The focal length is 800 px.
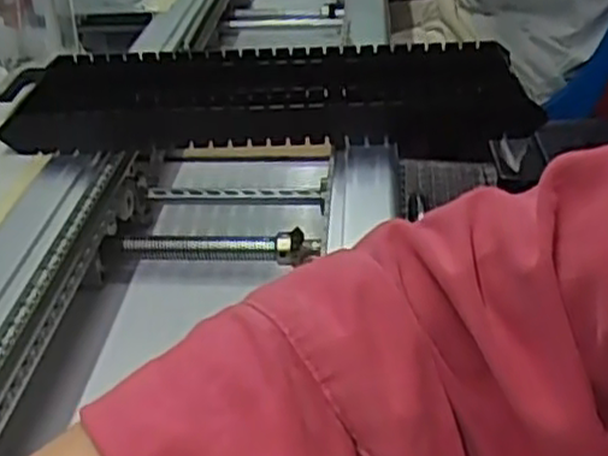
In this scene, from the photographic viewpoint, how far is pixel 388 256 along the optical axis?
283mm

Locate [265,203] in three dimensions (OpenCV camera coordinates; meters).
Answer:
(-0.035, -0.022, 0.730)

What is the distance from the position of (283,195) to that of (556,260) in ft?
1.585

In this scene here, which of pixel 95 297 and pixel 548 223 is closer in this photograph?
pixel 548 223

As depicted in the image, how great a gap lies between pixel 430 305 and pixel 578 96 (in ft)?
3.706

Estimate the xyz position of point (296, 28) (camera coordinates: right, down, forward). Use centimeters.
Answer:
(-1.0, -28.0, 112.2)

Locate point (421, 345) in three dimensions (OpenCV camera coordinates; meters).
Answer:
(0.040, 0.040, 0.271)

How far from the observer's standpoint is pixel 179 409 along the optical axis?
0.837ft

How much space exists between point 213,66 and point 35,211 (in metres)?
0.214

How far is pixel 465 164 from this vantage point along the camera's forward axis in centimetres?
117.6

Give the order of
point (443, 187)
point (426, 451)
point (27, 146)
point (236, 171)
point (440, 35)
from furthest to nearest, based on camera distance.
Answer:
point (440, 35), point (443, 187), point (236, 171), point (27, 146), point (426, 451)

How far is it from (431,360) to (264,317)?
0.192 feet

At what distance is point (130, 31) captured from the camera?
110.0cm

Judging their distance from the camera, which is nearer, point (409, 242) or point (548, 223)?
point (548, 223)

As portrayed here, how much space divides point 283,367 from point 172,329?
1.452ft

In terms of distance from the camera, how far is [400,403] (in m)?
0.264

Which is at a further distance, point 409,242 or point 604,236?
point 409,242

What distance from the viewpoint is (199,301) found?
68.8 centimetres

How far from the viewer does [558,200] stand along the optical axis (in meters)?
0.264

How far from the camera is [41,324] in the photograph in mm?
508

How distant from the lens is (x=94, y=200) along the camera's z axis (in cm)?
59.5

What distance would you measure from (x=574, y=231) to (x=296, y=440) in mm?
110

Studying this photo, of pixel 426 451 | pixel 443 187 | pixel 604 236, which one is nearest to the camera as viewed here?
pixel 604 236
